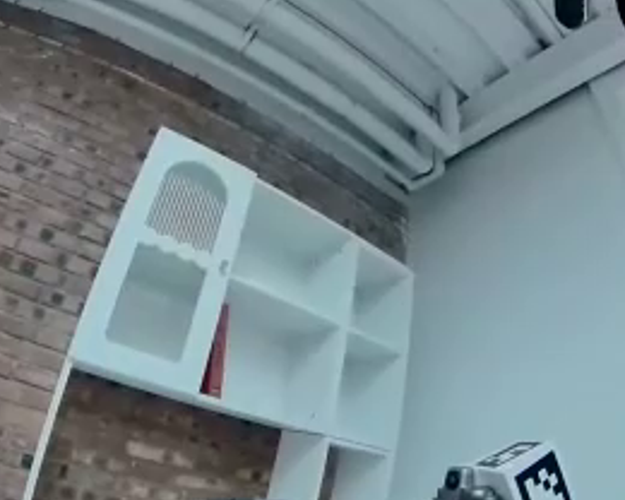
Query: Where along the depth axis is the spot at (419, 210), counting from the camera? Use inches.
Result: 81.7 in
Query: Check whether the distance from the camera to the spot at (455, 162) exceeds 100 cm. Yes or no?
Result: Yes
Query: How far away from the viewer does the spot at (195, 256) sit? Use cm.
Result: 85.0 cm
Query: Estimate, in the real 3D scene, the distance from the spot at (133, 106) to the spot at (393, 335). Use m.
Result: 1.295 m
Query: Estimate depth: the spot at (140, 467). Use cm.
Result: 84.1 cm
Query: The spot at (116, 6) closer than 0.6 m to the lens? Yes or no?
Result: No
